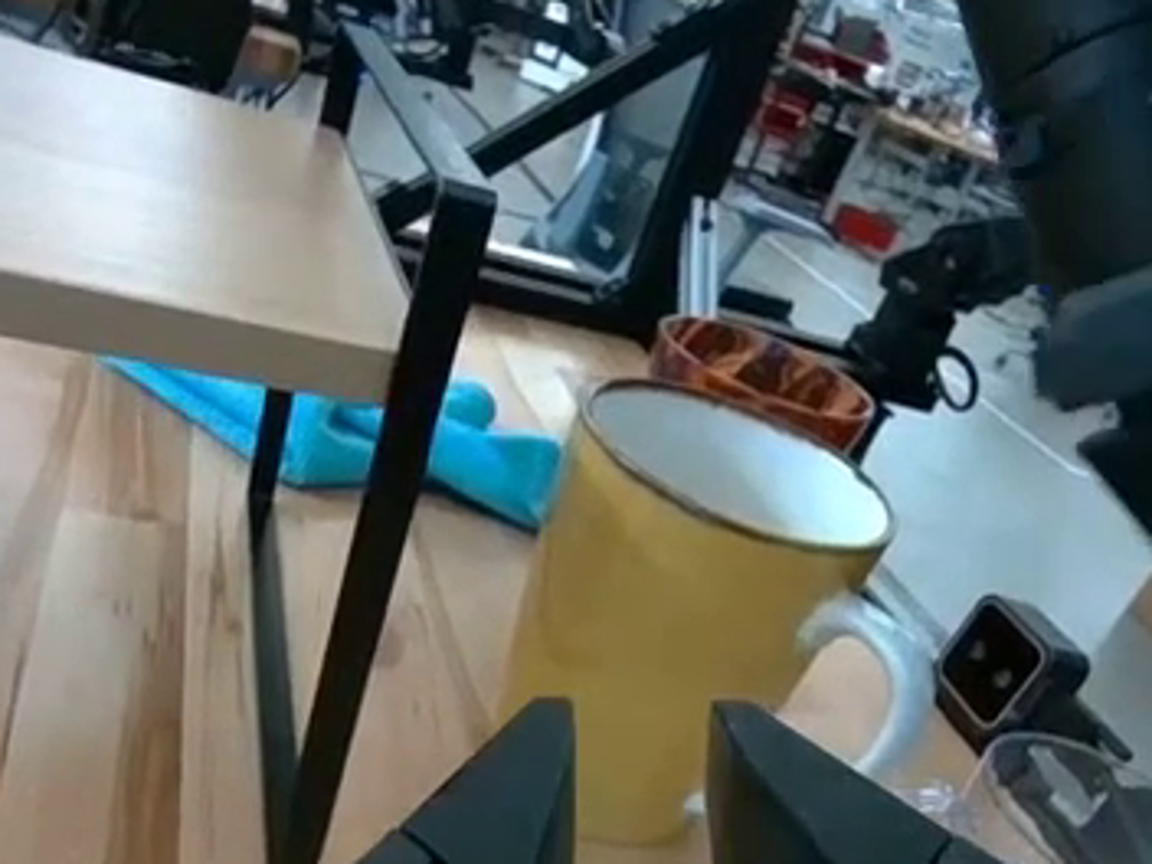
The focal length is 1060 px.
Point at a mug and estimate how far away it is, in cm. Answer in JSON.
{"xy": [718, 531], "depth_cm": 26.6}
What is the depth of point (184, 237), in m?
0.221
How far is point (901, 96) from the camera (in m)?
4.325
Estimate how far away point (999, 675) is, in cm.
43.6
